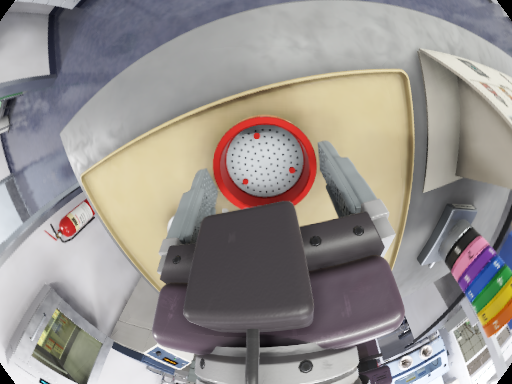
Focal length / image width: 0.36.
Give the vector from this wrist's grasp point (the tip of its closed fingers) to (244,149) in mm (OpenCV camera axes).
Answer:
(-18, -19, 13)

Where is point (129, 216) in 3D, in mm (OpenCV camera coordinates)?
(-188, 36, 230)

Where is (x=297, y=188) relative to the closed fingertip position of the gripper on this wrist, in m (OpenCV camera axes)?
(0.033, 0.017, 0.017)

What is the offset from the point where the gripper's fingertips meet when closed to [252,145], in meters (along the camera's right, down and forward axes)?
(-0.010, -0.022, 0.011)

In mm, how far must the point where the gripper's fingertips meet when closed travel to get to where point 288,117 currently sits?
55

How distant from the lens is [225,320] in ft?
0.11

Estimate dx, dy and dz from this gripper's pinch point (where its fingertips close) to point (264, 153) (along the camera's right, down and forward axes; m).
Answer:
(0.001, -0.015, 0.014)

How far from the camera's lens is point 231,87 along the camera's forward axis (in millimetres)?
155

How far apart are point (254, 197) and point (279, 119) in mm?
85

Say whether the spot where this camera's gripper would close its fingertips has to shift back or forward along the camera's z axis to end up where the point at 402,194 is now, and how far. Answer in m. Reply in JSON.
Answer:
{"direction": "forward", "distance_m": 0.034}

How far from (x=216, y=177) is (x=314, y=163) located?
3.37 inches

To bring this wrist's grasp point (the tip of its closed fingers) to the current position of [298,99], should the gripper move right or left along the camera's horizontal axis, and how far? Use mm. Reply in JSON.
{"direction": "right", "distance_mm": 32}

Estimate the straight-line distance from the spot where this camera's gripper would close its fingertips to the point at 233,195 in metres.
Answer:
0.04

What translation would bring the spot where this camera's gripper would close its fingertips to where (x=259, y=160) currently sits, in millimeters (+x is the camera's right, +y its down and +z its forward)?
(-4, -9, 17)

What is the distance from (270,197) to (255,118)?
0.09 m

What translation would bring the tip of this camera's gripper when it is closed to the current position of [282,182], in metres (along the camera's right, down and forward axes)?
(0.019, 0.011, 0.027)

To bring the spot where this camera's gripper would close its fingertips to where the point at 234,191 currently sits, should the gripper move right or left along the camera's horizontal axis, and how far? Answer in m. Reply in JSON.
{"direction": "left", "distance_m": 0.028}

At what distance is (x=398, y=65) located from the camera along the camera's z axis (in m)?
0.12

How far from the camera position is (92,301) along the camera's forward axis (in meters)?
0.86

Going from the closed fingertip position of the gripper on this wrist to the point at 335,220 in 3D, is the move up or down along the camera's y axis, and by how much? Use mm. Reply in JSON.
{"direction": "down", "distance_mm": 32}
